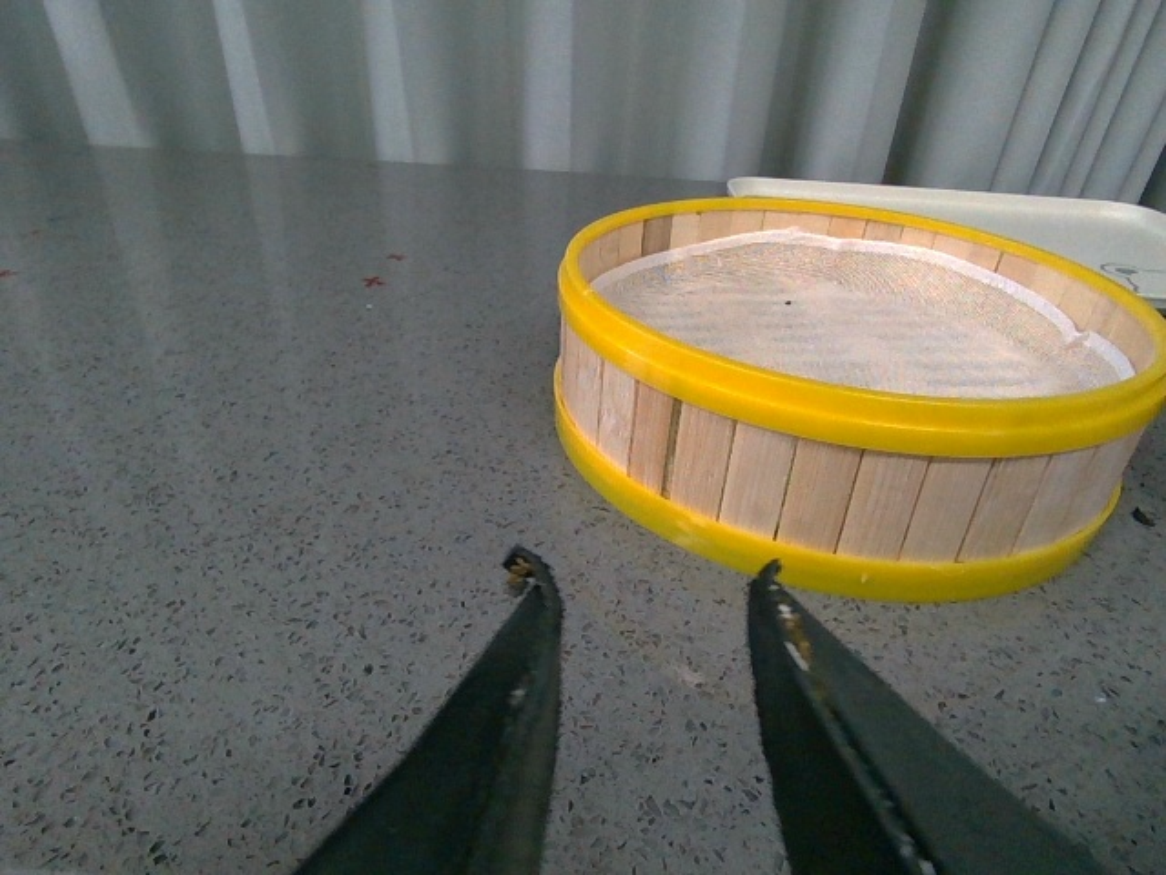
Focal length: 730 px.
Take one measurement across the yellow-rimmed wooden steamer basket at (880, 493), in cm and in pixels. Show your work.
Real size ≈ 18.0 cm
Edge pixels: (561, 349), (1133, 449)
Apparent size = √((1133 - 561)² + (449 - 349)²) = 581 px
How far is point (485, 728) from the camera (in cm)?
7.1
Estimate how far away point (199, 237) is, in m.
0.485
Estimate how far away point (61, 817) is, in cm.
15.0
